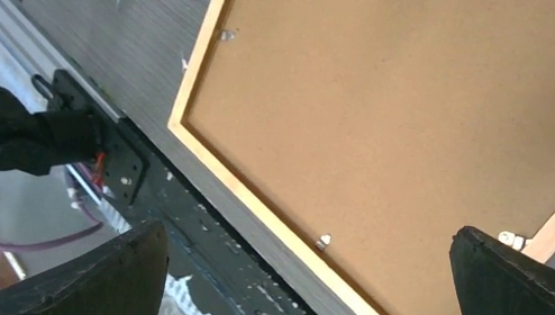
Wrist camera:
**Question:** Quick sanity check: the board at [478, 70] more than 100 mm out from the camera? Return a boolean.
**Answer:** True

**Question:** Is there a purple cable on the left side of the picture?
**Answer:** Yes, a purple cable runs along the left side.

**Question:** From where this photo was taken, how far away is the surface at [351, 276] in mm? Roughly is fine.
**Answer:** 387 mm

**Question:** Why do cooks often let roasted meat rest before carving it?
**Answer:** Resting helps the meat hold on to its juices when it is cut.

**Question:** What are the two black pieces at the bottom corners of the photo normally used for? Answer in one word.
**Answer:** Gripping

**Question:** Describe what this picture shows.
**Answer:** A brown panel with a light wooden border lies on a grey wood-grain surface, with two black gripper fingers at the bottom and some black equipment and cables on the left.

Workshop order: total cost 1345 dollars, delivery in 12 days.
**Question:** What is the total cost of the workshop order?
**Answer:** The total cost is 1345 dollars.

